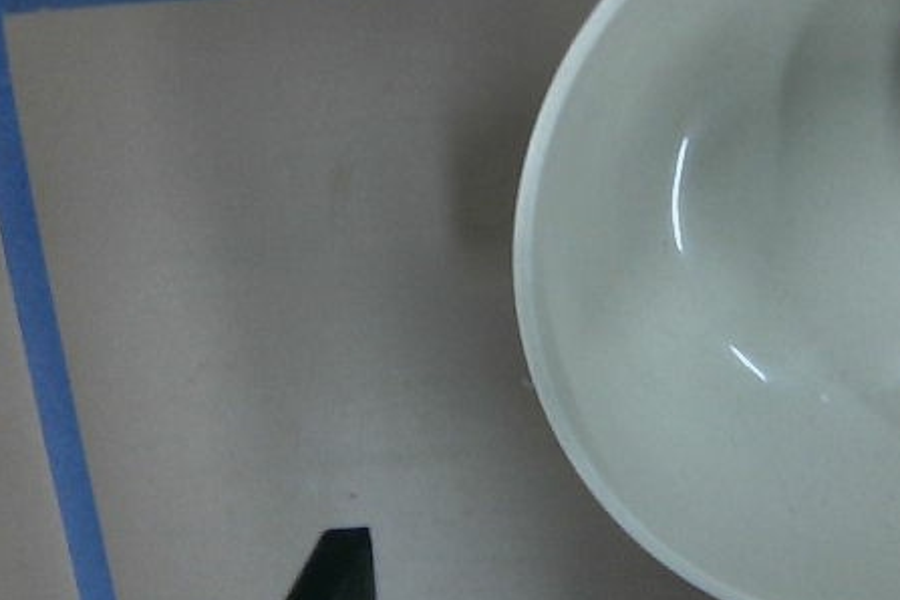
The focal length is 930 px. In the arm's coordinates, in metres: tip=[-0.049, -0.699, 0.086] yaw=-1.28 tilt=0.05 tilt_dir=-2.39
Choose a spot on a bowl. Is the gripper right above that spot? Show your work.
Bowl: pixel (868, 234)
Going straight down, the gripper lands at: (635, 443)
Error right in the picture ≈ 0.061 m
Error up in the picture ≈ 0.038 m
Picture right, in the arm's axes = (cos(yaw), sin(yaw)) = (cos(-1.28), sin(-1.28)) = (0.287, -0.958)
Picture up, in the arm's axes = (-sin(yaw), cos(yaw)) = (0.958, 0.287)
Move = error right · picture right + error up · picture up = 0.061 · (0.287, -0.958) + 0.038 · (0.958, 0.287) = (0.054, -0.048) m
New position = tip + move = (-0.049, -0.699) + (0.054, -0.048) = (0.005, -0.747) m
Distance to move = √(0.054² + (-0.048)²) = 0.072 m
Lined up (within 0.02 m)? 0.072 ≥ 0.02, so no
